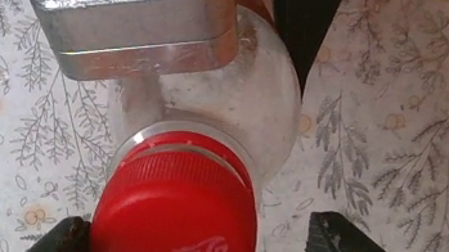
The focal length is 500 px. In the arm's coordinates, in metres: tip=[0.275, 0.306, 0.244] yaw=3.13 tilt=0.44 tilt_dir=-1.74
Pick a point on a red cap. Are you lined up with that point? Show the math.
Red cap: at (173, 234)
Where the gripper would land: (201, 236)
Offset right in the picture ≈ -0.005 m
Offset up in the picture ≈ 0.005 m
Picture right, in the arm's axes = (cos(yaw), sin(yaw)) = (cos(3.13), sin(3.13)) = (-1.000, 0.012)
Picture up, in the arm's axes = (-sin(yaw), cos(yaw)) = (-0.012, -1.000)
Move = offset right * picture right + offset up * picture up = -0.005 * (-1.000, 0.012) + 0.005 * (-0.012, -1.000) = (0.005, -0.005) m
Target = tip + move = (0.275, 0.306) + (0.005, -0.005) = (0.280, 0.301) m
Distance to move = sqrt(0.005^2 + (-0.005)^2) = 0.007 m
Lined up (within 0.02 m)? 0.007 < 0.02, so yes
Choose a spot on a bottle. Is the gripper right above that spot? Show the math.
Bottle: at (205, 138)
Where the gripper would land: (201, 236)
Offset right in the picture ≈ 0.002 m
Offset up in the picture ≈ 0.018 m
Picture right, in the arm's axes = (cos(yaw), sin(yaw)) = (cos(3.13), sin(3.13)) = (-1.000, 0.012)
Picture up, in the arm's axes = (-sin(yaw), cos(yaw)) = (-0.012, -1.000)
Move = offset right * picture right + offset up * picture up = 0.002 * (-1.000, 0.012) + 0.018 * (-0.012, -1.000) = (-0.002, -0.018) m
Target = tip + move = (0.275, 0.306) + (-0.002, -0.018) = (0.273, 0.288) m
Distance to move = sqrt((-0.002)^2 + (-0.018)^2) = 0.018 m
Lined up (within 0.02 m)? 0.018 < 0.02, so yes
